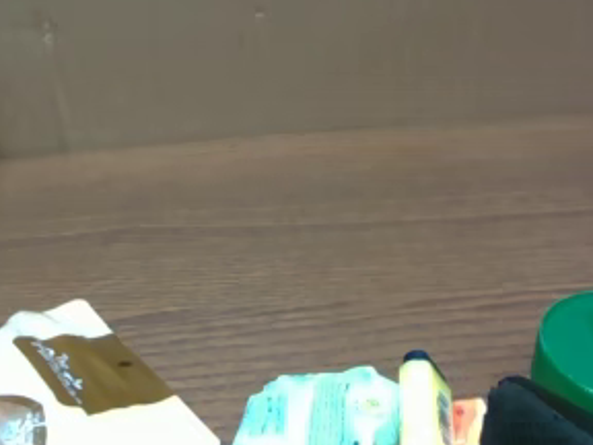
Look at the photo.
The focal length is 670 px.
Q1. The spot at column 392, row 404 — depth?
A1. About 28.6 cm.

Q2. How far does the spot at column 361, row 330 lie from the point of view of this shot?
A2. About 39.6 cm.

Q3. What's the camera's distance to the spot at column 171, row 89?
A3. About 61.3 cm.

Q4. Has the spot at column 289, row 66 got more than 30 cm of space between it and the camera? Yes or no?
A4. Yes.

